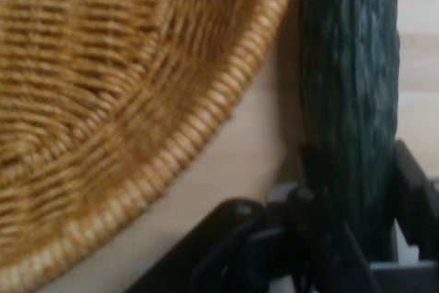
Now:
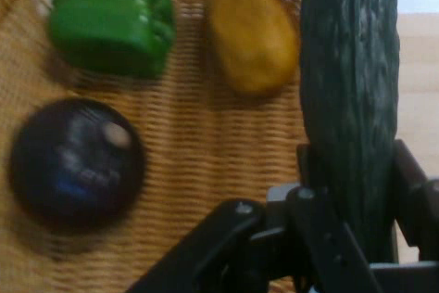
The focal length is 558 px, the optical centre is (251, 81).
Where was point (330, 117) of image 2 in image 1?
moved
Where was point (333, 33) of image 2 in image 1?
moved
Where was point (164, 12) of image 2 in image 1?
out of view
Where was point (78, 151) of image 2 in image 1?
out of view
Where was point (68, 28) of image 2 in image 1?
out of view
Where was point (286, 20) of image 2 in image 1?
out of view
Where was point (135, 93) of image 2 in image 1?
out of view
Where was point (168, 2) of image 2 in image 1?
out of view
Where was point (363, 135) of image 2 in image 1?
moved
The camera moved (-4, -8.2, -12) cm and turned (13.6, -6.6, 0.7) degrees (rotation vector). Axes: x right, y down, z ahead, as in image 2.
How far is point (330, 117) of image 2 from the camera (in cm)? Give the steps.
Same point in image 1: it moved, so can't triangulate
Depth ≈ 15.7 cm
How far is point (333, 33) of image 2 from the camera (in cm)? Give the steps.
Same point in image 1: it moved, so can't triangulate
Depth ≈ 15.4 cm
